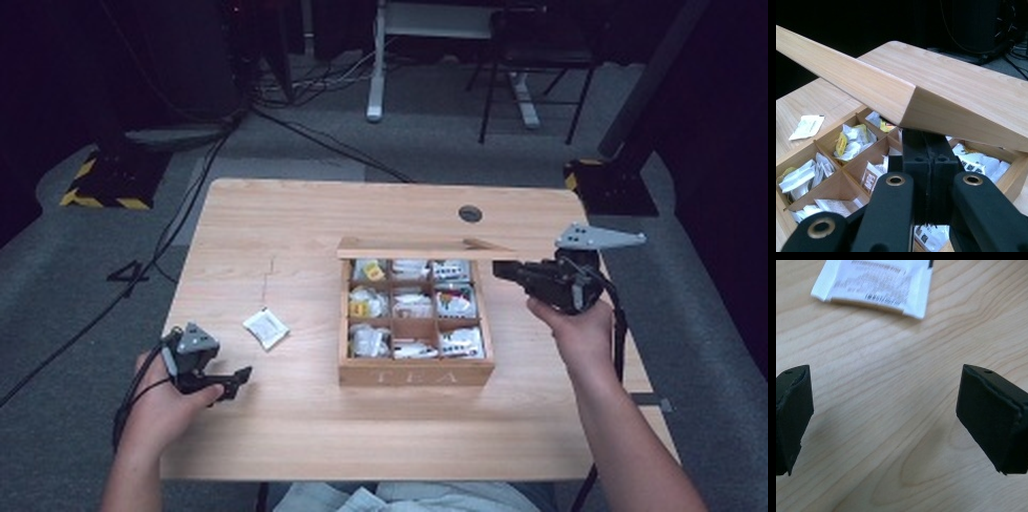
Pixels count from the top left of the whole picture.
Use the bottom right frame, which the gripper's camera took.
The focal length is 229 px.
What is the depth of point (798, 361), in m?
0.125
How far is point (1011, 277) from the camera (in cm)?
15.5
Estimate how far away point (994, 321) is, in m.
0.141
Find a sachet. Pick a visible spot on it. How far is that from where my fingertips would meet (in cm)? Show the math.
Where the fingertips would meet: pixel (880, 376), depth ≈ 10.8 cm
Sachet: pixel (874, 284), depth ≈ 13.9 cm
Forward = object depth − fingertip depth = 13.9 − 10.8 = 3.1 cm
Right of the fingertips ≈ -0.3 cm
Down from the fingertips ≈ -5.7 cm
Total distance = √(forward² + right² + down²) = √(3.1² + (-0.3)² + (-5.7)²) = 6.5 cm
